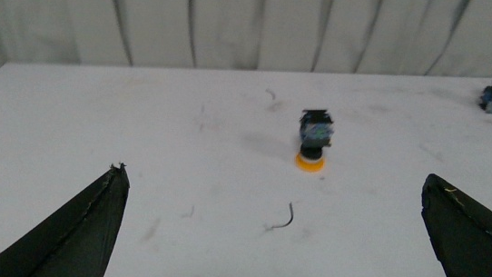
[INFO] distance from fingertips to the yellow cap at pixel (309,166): 38.6 centimeters
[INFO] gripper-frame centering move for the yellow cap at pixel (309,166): right: 8.6 centimeters / down: 24.8 centimeters
